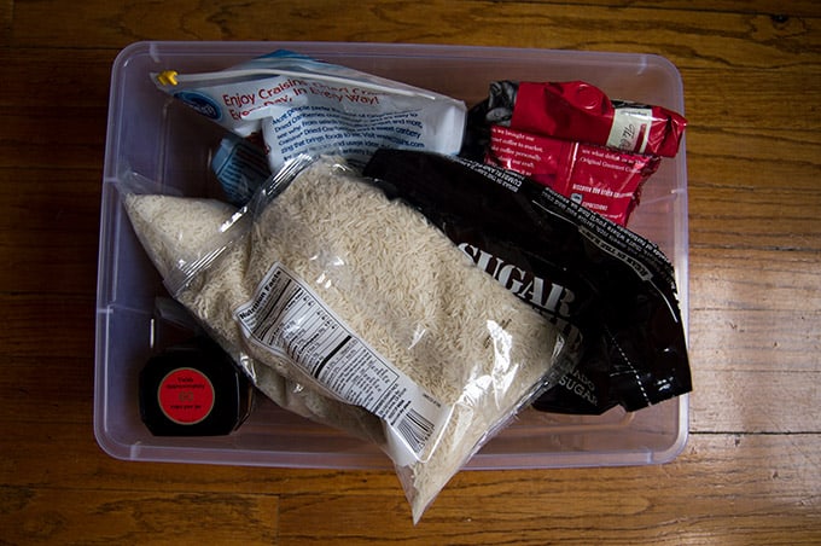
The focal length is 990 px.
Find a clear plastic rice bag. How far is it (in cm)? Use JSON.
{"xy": [356, 314], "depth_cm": 63.4}
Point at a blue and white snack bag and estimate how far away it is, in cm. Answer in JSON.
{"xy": [319, 108], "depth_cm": 67.8}
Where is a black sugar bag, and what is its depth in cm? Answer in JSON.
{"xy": [558, 274], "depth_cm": 64.8}
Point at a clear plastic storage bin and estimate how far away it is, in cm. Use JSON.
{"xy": [186, 168], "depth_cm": 75.2}
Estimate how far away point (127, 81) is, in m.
0.706
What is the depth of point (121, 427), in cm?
69.8
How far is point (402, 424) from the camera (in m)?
0.625
